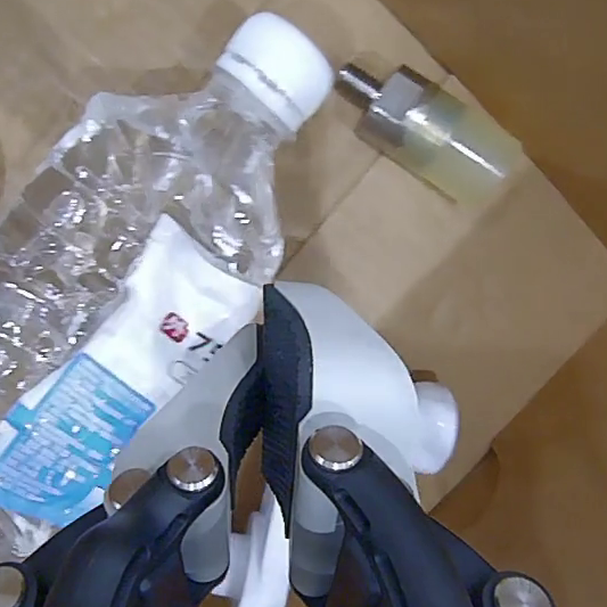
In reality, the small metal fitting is 2.7 cm wide.
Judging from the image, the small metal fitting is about 6.2 cm long.
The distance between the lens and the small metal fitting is 16.5 cm.
